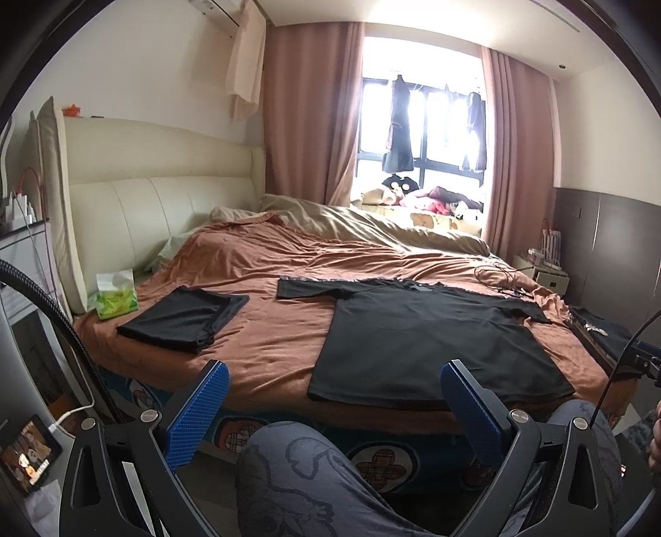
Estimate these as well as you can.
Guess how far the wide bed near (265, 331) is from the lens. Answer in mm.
Estimated at 542 mm.
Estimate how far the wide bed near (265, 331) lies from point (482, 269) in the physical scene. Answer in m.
Estimated: 1.021 m.
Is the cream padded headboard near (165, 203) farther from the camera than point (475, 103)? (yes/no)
no
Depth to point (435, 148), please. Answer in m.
I'd estimate 2.024 m.
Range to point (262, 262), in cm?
Maybe 94.9 cm.
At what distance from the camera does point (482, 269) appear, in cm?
Looks like 105.4 cm.
